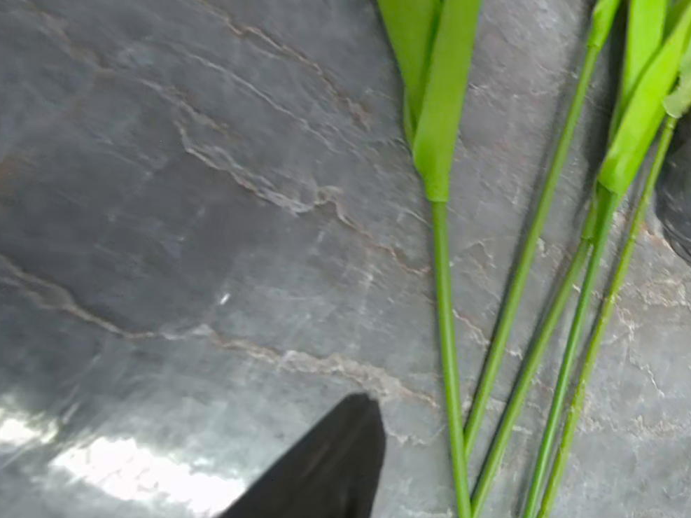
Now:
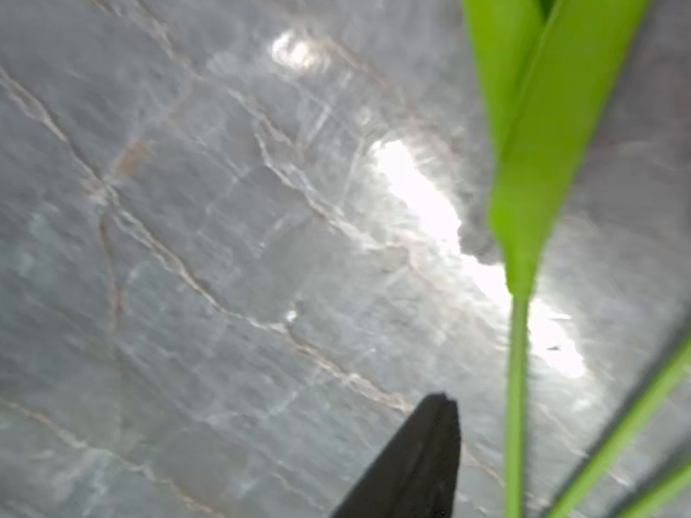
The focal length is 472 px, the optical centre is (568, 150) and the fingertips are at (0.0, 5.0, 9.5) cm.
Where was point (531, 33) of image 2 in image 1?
[435, 5]
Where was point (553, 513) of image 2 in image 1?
[476, 410]
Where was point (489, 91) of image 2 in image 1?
[404, 53]
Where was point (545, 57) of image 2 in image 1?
[447, 21]
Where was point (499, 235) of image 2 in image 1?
[418, 168]
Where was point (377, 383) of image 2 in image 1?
[313, 351]
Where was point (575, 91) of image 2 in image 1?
[462, 42]
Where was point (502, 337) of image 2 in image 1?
[419, 261]
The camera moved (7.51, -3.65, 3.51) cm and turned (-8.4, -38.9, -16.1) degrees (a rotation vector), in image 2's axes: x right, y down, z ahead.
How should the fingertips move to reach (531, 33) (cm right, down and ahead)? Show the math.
Match in image 1: (435, 5)
Lens distortion: small
With the camera's turn undone = (435, 5) rotated by (8.4, 38.9, 16.1) degrees = (835, -78)
Parallax in x = 835 - 531 = 304 px
Pixels from centre = 835 - 568 = 267 px
Depth = (focal length * move right - pixels from centre * move ahead) / parallax = (472 * 7.51 - 267 * 3.51) / 304 = (3544.72 - 937.17) / 304 = 2607.55 / 304 = 8.6 cm
Right of the camera = (x - centre x) * depth / focal length = (531 - 568) * 8.6 / 472 = -0.7 cm
Down from the camera = (y - centre y) * depth / focal length = (33 - 150) * 8.6 / 472 = -2.1 cm
From the fingertips = (right, down, depth) - fingertips = (-0.7, -2.1, 8.6) - (0.0, 5.0, 9.5) = (-0.7, -7.1, -0.9) cm
Between the fingers? no
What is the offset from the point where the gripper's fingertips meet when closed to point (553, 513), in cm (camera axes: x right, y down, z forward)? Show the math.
Match in image 1: (476, 410)
Lens distortion: small
With the camera's turn undone = (476, 410) rotated by (8.4, 38.9, 16.1) degrees = (744, 348)
Parallax in x = 744 - 553 = 191 px
Pixels from centre = 744 - 568 = 176 px
Depth = (focal length * move right - pixels from centre * move ahead) / parallax = (472 * 7.51 - 176 * 3.51) / 191 = (3544.72 - 617.76) / 191 = 2926.96 / 191 = 15.3 cm
Right of the camera ~ -0.5 cm
Down from the camera ~ 11.0 cm
From the fingertips = (right, down, depth) - fingertips = (-0.5, 11.0, 15.3) - (0.0, 5.0, 9.5) = (-0.5, 6.0, 5.8) cm
Between the fingers? no
